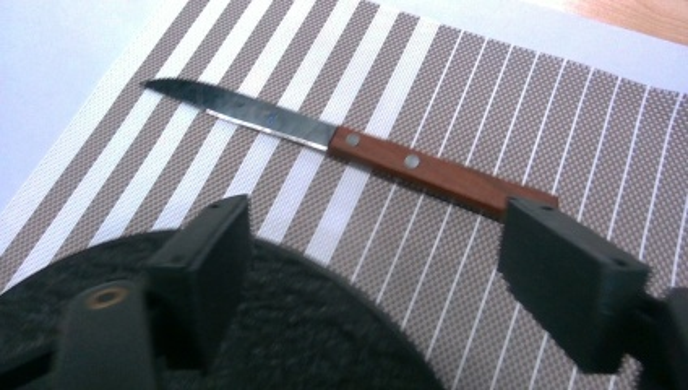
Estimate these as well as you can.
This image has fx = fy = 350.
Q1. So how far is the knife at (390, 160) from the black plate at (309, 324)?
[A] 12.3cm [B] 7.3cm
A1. [B]

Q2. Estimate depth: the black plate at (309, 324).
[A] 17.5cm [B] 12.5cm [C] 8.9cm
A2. [B]

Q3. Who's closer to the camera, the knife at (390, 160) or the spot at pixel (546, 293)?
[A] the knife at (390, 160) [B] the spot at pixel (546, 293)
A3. [B]

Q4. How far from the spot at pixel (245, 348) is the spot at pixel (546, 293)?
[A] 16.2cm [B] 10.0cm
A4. [B]

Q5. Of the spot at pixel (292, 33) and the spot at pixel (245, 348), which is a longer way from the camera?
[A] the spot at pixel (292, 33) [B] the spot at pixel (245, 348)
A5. [A]

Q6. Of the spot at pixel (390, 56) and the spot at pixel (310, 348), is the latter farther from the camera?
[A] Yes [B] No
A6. [B]

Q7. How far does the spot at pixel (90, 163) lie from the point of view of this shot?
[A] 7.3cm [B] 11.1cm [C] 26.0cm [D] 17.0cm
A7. [D]

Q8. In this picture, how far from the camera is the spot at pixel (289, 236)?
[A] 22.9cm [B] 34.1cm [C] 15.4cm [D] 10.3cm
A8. [C]

